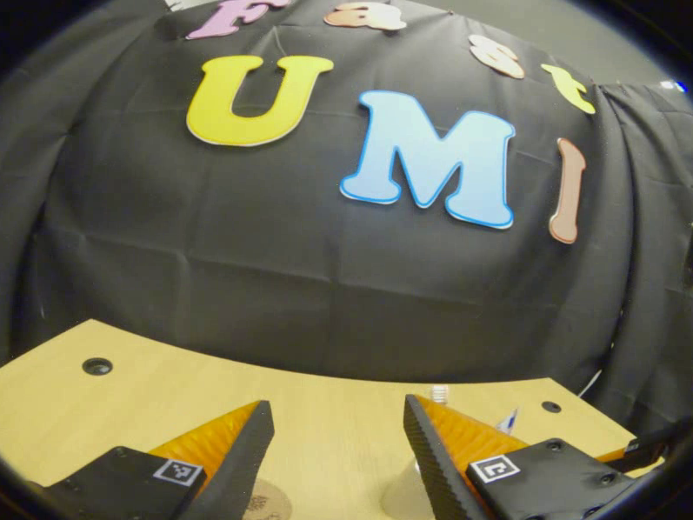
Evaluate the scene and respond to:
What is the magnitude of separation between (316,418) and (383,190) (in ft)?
1.77

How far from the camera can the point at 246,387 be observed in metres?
0.44

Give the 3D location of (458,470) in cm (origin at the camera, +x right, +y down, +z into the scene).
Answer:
(4.1, 8.2, 6.4)

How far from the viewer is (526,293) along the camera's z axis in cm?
63.2

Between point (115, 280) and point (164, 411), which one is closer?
point (164, 411)

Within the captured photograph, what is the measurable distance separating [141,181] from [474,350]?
1006mm

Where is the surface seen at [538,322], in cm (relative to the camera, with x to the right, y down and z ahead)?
(55.5, 18.9, 64.3)

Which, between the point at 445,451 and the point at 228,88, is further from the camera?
the point at 228,88

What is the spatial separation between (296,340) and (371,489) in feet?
1.39

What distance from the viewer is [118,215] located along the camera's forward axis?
551 mm

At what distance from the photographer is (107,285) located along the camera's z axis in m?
0.56

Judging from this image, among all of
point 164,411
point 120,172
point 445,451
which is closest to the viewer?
point 445,451

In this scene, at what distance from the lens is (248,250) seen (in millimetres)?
595

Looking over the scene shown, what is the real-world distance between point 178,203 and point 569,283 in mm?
1093

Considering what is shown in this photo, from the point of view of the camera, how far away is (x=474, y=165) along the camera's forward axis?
1.985 ft

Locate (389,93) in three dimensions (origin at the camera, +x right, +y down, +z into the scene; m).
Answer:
(0.116, -0.487, 0.592)

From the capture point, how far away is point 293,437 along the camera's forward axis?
325 millimetres

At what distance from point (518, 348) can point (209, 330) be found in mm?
833

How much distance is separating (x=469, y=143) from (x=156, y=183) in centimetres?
79.0

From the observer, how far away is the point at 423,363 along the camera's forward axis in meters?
0.64

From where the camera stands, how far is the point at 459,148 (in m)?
0.60

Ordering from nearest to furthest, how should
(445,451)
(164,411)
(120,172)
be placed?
(445,451)
(164,411)
(120,172)
